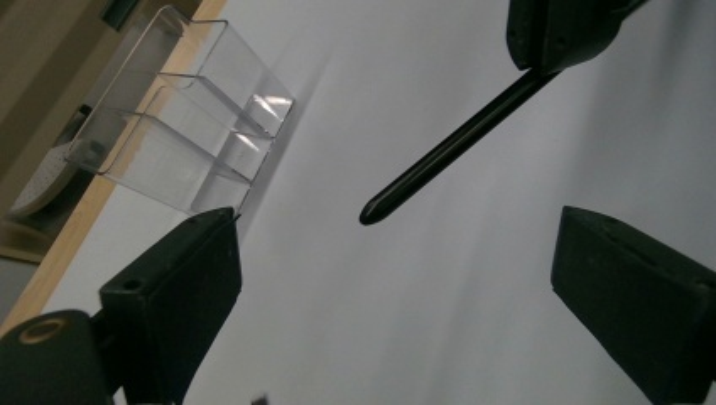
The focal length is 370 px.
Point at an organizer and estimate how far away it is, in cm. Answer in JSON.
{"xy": [178, 134], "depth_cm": 23.3}
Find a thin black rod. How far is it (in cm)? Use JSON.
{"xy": [470, 132], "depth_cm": 11.6}
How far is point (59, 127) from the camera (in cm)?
117.8
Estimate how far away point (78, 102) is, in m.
1.21
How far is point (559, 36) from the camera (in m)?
0.11
